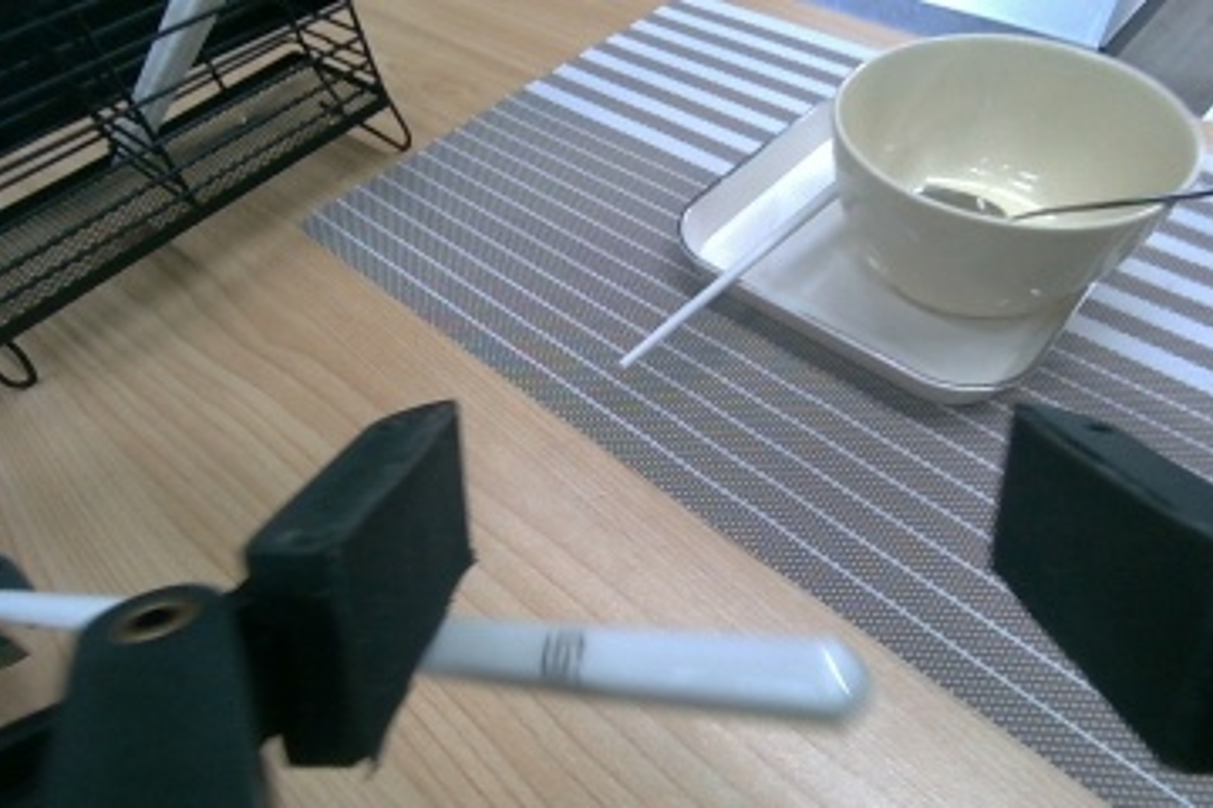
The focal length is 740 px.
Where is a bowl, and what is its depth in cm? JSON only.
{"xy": [1022, 122], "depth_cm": 29.5}
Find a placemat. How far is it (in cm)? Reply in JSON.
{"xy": [510, 230], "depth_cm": 33.7}
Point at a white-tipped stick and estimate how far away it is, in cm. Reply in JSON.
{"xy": [675, 321], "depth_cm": 26.2}
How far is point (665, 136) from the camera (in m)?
0.378
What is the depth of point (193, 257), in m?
0.340
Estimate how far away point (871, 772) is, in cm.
19.2
